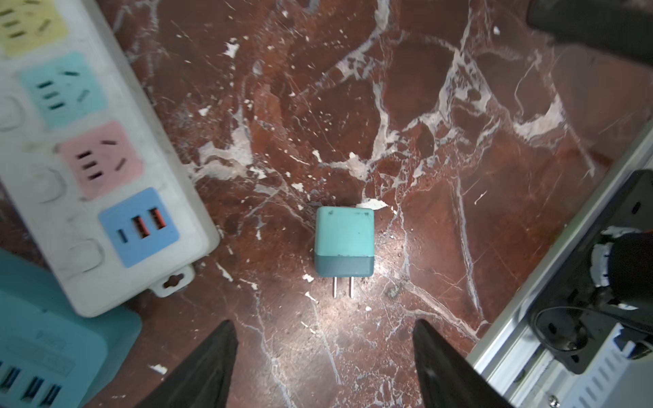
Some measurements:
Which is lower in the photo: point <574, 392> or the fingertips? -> point <574, 392>
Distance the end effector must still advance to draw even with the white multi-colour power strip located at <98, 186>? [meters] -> 0.063 meters
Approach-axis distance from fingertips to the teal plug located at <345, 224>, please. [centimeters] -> 7.6 centimeters
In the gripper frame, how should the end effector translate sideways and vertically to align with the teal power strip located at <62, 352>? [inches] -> left 5.7 inches, down 1.5 inches
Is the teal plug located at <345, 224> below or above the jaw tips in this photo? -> above
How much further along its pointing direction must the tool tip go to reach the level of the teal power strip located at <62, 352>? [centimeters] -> 2.0 centimeters
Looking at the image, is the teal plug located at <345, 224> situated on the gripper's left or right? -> right
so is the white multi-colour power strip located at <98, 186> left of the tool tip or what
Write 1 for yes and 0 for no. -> 1
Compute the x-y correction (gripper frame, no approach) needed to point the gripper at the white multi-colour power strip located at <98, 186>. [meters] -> left 0.130 meters, up 0.036 meters
